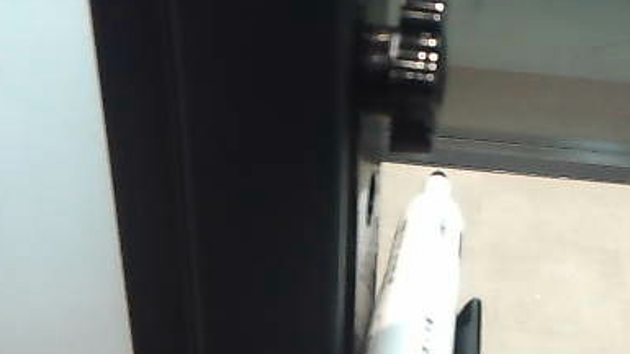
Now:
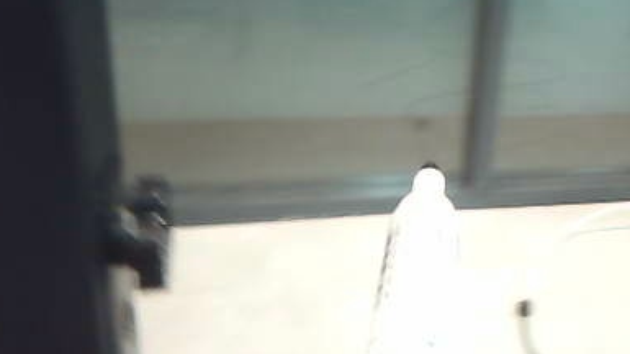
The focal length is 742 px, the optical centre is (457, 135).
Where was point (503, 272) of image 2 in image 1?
out of view
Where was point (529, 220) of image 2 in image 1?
out of view
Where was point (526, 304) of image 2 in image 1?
out of view
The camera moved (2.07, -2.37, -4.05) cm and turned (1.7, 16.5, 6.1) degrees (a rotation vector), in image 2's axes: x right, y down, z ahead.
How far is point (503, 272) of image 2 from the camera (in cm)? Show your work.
Same point in image 1: out of view, so can't triangulate
Estimated depth: about 176.4 cm
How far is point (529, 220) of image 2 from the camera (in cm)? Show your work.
Same point in image 1: out of view, so can't triangulate
Estimated depth: about 201.5 cm
